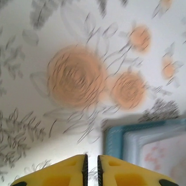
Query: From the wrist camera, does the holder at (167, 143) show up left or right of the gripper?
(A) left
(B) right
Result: B
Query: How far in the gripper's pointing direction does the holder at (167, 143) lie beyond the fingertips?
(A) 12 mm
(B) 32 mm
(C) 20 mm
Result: B
